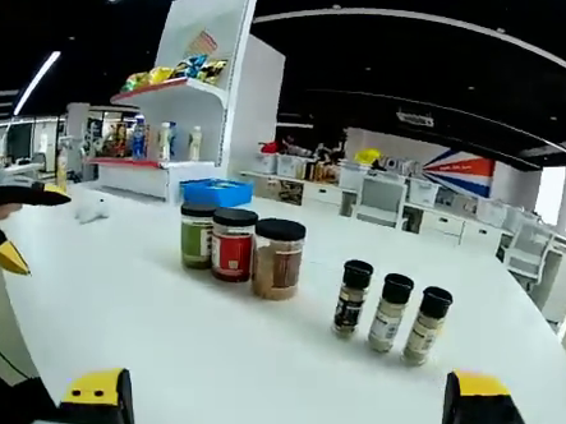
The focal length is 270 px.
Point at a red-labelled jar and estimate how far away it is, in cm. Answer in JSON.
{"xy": [234, 225], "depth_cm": 45.5}
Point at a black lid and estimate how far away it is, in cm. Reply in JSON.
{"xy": [274, 229], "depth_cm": 43.1}
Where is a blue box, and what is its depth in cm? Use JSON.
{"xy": [220, 193], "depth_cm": 99.9}
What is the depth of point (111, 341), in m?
0.282
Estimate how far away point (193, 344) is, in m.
0.318
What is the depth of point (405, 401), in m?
0.257
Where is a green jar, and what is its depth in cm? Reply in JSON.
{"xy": [197, 216], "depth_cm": 48.3}
